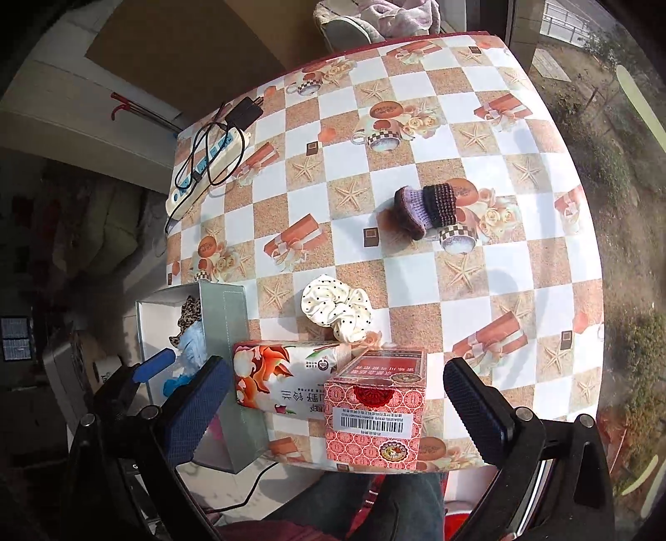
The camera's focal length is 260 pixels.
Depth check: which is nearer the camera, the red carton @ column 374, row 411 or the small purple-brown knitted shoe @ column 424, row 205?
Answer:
red carton
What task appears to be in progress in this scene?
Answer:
Small items on a table appear to be being handled with grippers, possibly to sort them into the open grey box.
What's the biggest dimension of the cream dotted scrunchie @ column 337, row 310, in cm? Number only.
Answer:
9.1
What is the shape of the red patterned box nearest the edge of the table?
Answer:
Cuboid, with rectangular faces.
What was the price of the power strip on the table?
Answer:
The photo cannot show its price.
